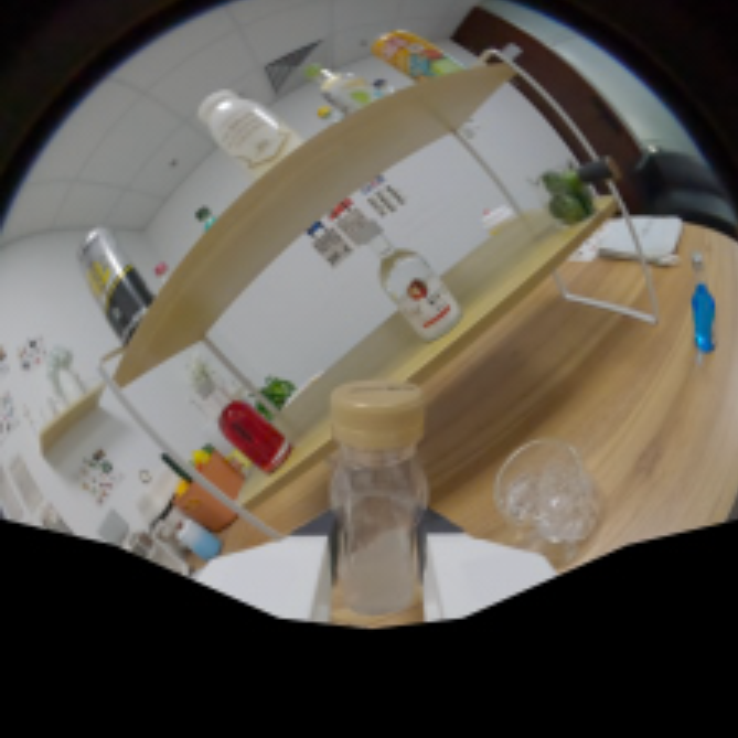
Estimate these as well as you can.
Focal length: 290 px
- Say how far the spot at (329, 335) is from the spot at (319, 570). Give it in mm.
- 2013 mm
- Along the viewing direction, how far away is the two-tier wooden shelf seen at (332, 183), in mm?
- 237 mm
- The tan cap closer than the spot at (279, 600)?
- no
